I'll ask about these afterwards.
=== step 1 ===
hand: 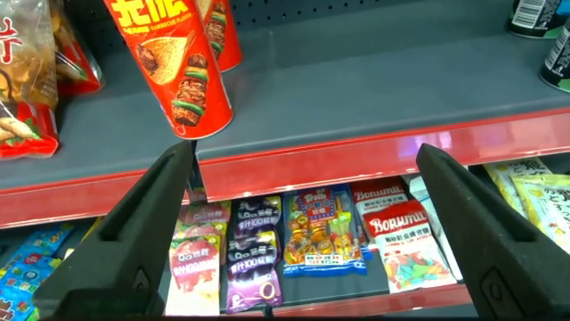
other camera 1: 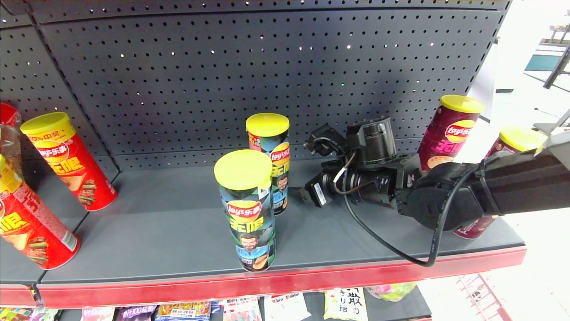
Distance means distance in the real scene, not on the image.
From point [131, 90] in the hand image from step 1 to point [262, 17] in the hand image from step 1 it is 23 cm.
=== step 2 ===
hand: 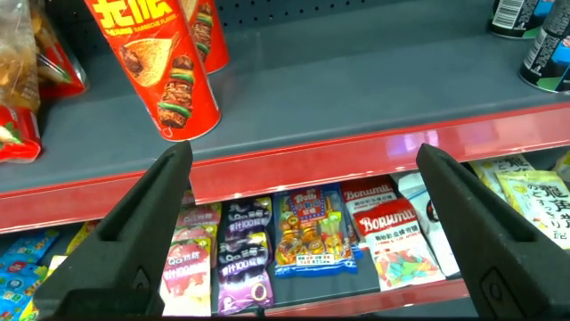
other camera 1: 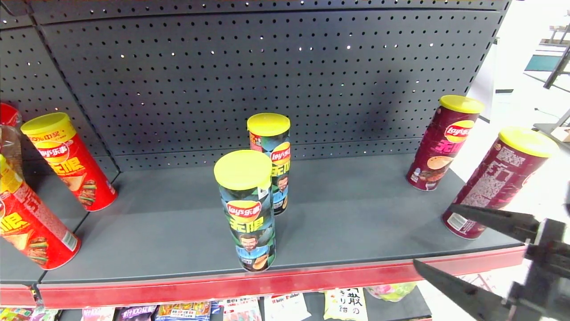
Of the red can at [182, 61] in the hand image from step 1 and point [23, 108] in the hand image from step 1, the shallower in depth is the red can at [182, 61] in the hand image from step 1.
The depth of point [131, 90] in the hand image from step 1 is 37 cm.
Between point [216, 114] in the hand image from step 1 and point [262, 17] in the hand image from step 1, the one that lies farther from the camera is point [262, 17] in the hand image from step 1.
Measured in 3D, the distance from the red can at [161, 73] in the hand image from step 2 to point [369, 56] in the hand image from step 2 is 24 cm.
